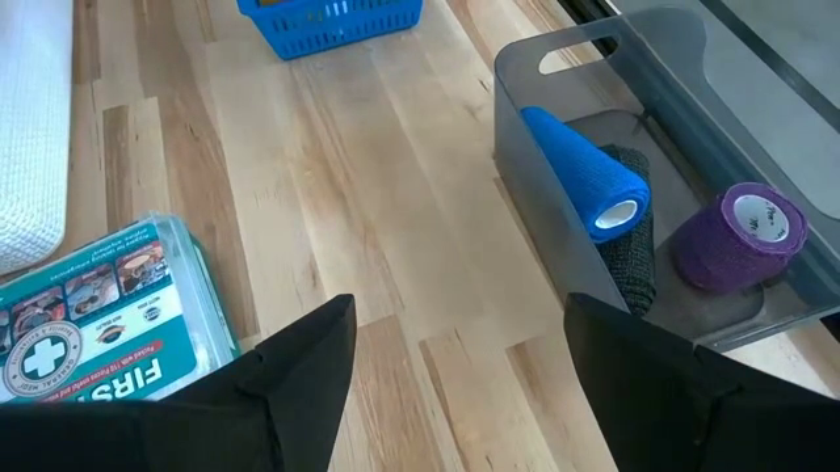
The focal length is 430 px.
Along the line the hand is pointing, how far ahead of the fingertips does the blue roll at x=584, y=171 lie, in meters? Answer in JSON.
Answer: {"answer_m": 0.128}
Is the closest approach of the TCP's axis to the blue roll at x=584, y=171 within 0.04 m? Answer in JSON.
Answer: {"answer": false}
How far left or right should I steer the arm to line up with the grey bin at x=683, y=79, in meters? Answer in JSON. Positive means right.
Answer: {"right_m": 0.160}
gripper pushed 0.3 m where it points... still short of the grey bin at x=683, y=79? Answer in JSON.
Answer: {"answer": false}
